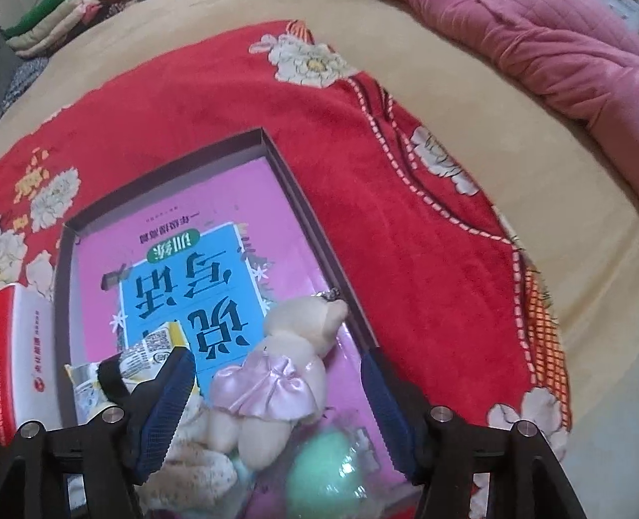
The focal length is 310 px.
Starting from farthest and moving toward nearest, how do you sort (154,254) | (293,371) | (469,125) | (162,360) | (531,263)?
(469,125)
(154,254)
(531,263)
(162,360)
(293,371)

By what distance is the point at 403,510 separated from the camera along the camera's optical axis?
118mm

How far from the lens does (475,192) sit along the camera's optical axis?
227 mm

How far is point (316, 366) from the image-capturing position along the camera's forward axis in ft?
0.488

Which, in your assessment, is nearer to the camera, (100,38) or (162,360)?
(162,360)

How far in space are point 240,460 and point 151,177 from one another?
0.249 m

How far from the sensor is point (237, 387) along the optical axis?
136mm

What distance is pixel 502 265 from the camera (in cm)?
20.2

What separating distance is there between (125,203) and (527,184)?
0.396m

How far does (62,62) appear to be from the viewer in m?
0.710

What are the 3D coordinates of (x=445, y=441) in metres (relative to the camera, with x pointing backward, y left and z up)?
(-0.066, -0.034, -0.046)

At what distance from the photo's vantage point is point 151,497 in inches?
3.97

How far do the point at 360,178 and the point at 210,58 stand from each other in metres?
0.346

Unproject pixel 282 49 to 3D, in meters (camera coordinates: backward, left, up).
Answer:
(-0.352, 0.041, 0.288)

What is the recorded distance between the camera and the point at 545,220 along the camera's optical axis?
0.230m

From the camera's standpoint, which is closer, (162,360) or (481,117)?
(162,360)

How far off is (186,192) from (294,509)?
264mm
